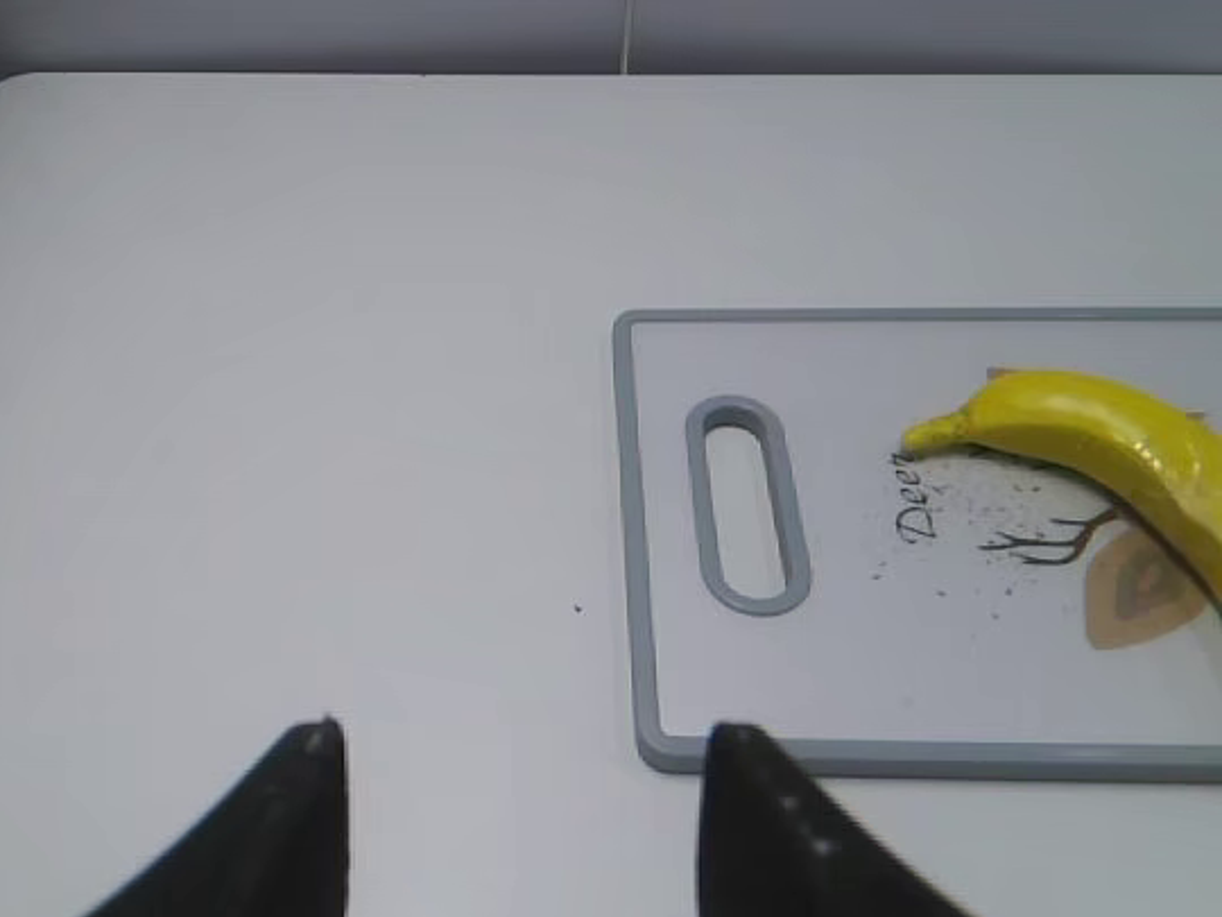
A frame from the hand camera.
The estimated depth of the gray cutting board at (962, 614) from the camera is 40 cm.
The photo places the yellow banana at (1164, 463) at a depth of 40 cm.
